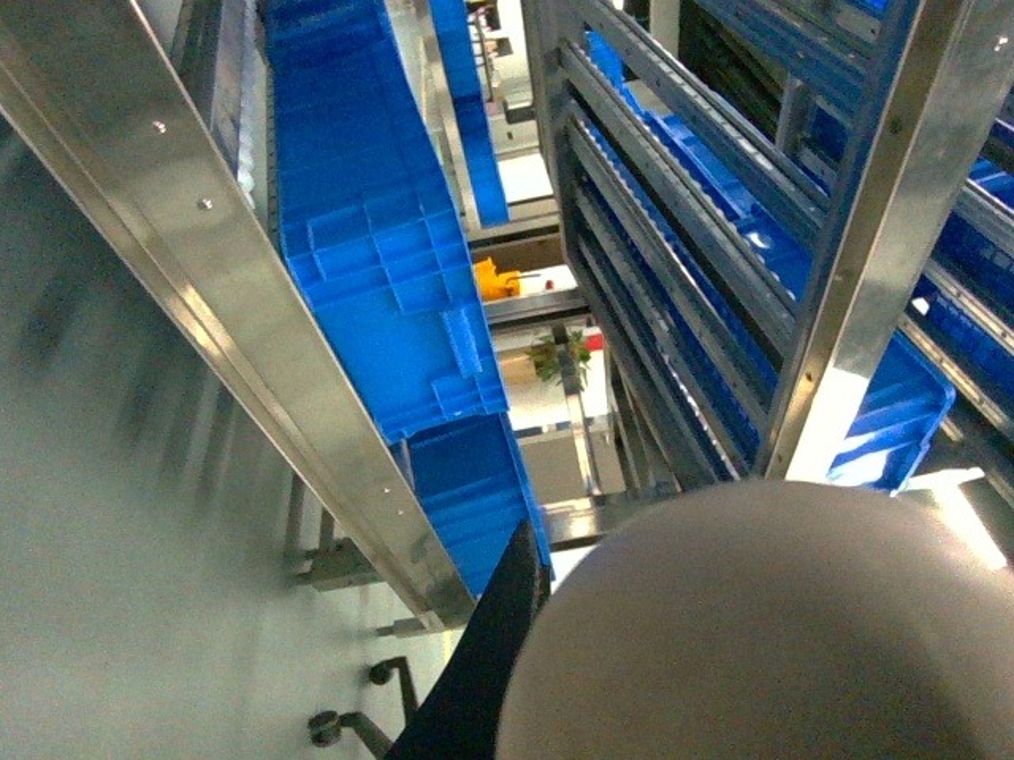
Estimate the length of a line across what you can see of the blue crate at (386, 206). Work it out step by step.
Actual span ≈ 15.5 cm
Opposite edges: (281, 240), (448, 187)
Span in the image = √((448 - 281)² + (240 - 187)²) = 175 px
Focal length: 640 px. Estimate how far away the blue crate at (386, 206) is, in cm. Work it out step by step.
Depth = focal length × actual span / span in the image = 640 × 15.5 / 175 = 56.7 cm
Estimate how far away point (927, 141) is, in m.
0.451
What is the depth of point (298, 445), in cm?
63.7
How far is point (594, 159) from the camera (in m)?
1.425
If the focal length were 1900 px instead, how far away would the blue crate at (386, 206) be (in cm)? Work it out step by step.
Depth = focal length × actual span / span in the image = 1900 × 15.5 / 175 = 168.3 cm
